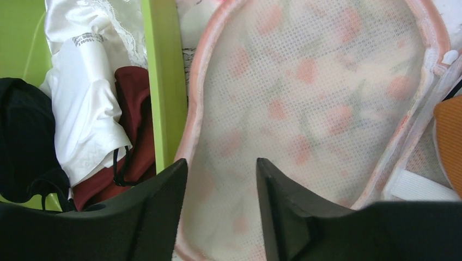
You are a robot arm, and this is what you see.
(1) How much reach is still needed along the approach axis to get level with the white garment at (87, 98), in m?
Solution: 0.083 m.
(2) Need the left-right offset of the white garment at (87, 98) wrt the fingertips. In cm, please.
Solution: Roughly 12.6 cm to the left for the white garment at (87, 98).
